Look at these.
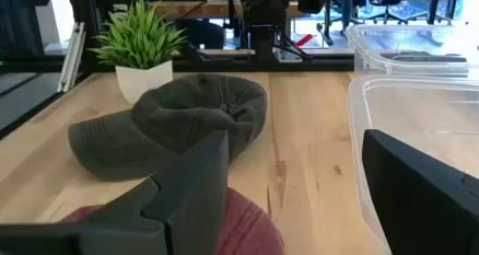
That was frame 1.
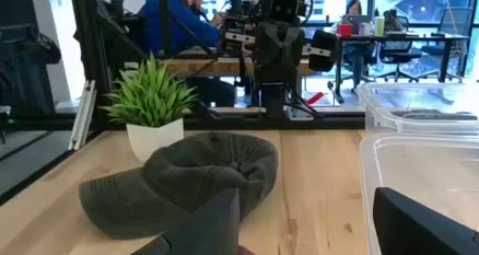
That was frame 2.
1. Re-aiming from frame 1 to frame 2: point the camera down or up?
Up.
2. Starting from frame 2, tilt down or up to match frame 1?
Down.
